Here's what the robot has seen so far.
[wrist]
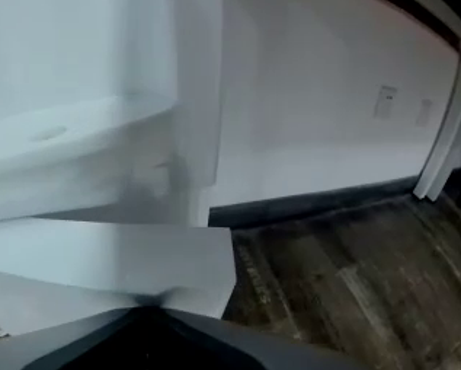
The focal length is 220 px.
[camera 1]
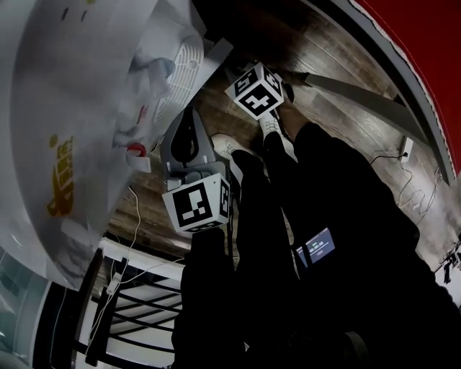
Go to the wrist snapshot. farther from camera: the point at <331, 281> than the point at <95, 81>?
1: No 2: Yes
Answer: 2: Yes
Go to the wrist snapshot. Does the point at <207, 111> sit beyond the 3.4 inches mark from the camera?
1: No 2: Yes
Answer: 2: Yes
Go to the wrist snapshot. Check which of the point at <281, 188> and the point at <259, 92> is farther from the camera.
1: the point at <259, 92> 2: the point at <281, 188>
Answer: 2: the point at <281, 188>
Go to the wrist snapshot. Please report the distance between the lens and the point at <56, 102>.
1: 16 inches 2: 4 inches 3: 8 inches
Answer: 2: 4 inches
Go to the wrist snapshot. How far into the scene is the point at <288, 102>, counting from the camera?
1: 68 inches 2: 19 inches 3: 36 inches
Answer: 2: 19 inches
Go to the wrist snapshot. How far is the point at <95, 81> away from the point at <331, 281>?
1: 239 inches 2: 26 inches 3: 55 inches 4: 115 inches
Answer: 2: 26 inches
